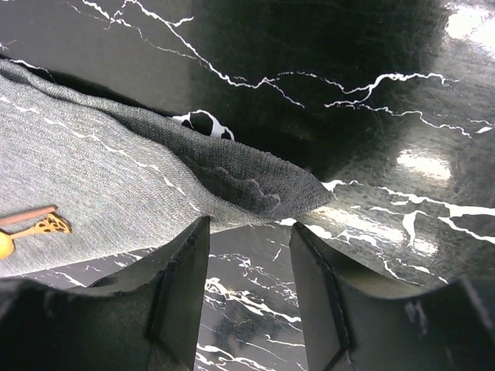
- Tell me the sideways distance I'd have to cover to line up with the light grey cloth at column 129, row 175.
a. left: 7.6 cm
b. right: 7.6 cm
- a. left: 7.6 cm
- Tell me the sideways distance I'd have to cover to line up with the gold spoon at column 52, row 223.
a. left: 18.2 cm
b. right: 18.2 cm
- a. left: 18.2 cm
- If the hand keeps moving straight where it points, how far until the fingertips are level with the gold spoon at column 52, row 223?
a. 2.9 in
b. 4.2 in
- a. 2.9 in
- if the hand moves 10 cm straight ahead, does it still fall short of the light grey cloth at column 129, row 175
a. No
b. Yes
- a. No
